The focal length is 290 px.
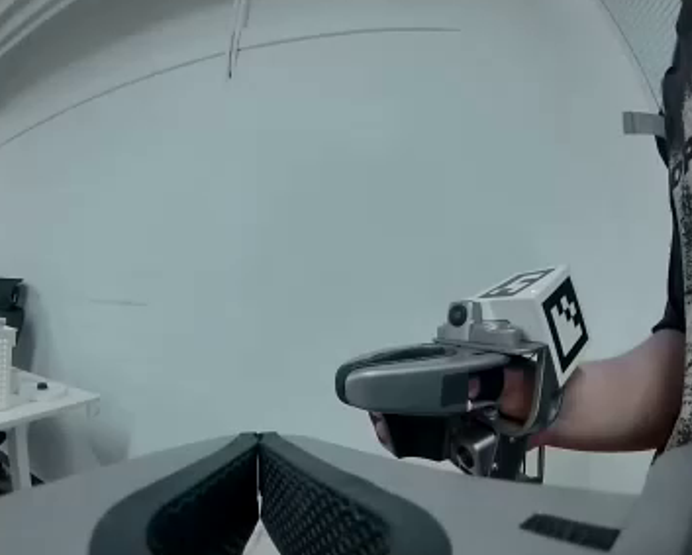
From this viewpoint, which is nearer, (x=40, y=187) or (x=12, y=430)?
(x=12, y=430)

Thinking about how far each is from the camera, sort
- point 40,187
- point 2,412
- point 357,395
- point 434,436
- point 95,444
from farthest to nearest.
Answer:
point 40,187, point 95,444, point 2,412, point 434,436, point 357,395

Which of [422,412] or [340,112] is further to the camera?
[340,112]

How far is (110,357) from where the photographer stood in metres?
0.891

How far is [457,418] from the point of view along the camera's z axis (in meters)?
0.225

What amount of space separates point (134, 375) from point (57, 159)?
4.164 ft

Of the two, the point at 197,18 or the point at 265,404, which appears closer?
the point at 265,404

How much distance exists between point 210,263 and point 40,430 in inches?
51.25

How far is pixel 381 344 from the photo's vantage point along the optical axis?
0.888 meters

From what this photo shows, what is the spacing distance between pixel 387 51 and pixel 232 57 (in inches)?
25.05

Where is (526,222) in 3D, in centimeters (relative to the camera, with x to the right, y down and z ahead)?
(57.9, -17.2, 93.2)

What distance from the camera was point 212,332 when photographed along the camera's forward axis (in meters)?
0.900

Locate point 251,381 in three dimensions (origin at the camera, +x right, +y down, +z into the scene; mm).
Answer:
(-288, 335, 877)

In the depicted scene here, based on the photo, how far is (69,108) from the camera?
1.078 m

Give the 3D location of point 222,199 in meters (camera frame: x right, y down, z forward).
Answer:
(-0.420, -0.283, 0.959)

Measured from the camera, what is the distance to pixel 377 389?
0.170 m

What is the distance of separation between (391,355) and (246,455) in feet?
0.503

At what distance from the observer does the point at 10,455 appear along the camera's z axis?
1.554 feet

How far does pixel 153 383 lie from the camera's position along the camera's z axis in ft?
2.879

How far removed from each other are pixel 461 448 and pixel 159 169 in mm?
1259

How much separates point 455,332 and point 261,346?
0.755 meters

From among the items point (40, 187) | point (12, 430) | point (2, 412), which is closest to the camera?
point (2, 412)

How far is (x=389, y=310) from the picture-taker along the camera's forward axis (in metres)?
0.903
